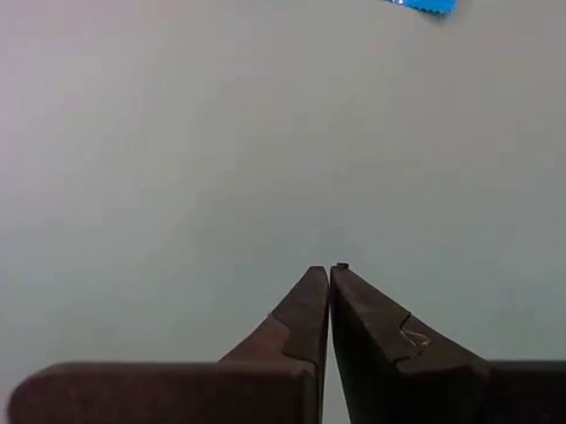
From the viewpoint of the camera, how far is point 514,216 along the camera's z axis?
0.15m

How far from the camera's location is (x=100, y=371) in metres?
0.04

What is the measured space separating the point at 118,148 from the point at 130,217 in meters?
0.03

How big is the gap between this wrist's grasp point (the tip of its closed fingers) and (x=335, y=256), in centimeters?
5.1

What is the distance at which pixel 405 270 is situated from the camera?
158mm

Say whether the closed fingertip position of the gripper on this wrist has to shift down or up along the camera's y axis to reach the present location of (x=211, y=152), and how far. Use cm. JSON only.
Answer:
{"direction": "up", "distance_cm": 4.6}

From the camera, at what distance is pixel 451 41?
0.16m

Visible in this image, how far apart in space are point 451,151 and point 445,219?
0.094ft

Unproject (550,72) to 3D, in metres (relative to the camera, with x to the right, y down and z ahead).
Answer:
(0.111, -0.058, 0.155)

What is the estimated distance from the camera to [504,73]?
156 millimetres

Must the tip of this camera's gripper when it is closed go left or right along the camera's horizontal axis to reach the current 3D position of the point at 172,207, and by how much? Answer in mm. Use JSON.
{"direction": "left", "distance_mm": 60}

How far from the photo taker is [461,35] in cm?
15.8

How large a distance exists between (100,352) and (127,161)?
3.27 inches

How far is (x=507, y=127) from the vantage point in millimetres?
156

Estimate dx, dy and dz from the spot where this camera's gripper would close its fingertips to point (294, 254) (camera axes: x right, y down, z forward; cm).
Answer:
(-0.8, -0.2, 5.1)

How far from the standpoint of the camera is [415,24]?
15.9 cm

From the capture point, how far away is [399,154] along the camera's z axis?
0.16m

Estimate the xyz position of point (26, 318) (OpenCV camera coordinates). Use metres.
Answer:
(-0.112, 0.047, 0.167)

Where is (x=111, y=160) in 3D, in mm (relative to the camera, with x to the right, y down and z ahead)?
(-74, -22, 167)

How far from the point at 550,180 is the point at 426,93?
2.47 inches

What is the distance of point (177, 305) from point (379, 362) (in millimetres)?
119

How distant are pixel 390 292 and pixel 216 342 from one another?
7.6 centimetres
